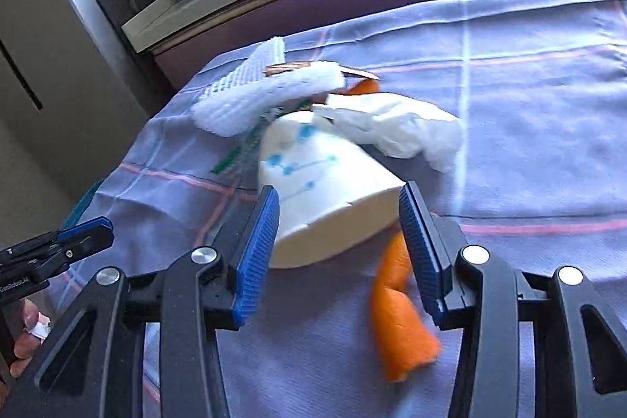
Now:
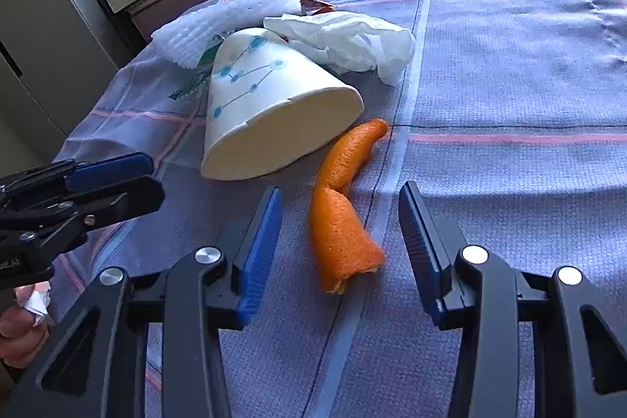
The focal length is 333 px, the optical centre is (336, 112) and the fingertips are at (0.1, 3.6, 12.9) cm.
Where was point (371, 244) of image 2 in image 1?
[428, 337]
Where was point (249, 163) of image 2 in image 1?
[308, 257]
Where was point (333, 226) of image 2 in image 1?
[396, 324]
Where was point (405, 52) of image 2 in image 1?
[454, 141]
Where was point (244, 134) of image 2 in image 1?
[305, 235]
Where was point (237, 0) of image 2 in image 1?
[280, 78]
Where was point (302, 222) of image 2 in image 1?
[360, 312]
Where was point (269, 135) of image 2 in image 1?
[328, 233]
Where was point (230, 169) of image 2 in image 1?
[288, 261]
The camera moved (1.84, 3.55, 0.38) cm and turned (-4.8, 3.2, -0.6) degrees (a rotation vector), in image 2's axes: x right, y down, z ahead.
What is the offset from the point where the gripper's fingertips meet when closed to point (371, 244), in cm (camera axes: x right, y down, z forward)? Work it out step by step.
Match in image 1: (428, 337)
Lens distortion: too large to triangulate
Depth by eye: about 11.9 cm
Right of the camera: about 1.3 cm
Down from the camera: about 5.0 cm
From the fingertips = (right, down, depth) - fingertips = (1.3, 5.0, 11.9) - (0.1, 3.6, 12.9) = (1.2, 1.4, -1.0) cm
Between the fingers? maybe
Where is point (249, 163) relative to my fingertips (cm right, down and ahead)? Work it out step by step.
Match in image 1: (308, 257)
Lens distortion: too large to triangulate
Depth by eye: about 16.3 cm
Right of the camera: about -4.4 cm
Down from the camera: about 2.6 cm
From the fingertips = (right, down, depth) - fingertips = (-4.4, 2.6, 16.3) - (0.1, 3.6, 12.9) = (-4.5, -1.0, 3.4) cm
Between the fingers? no
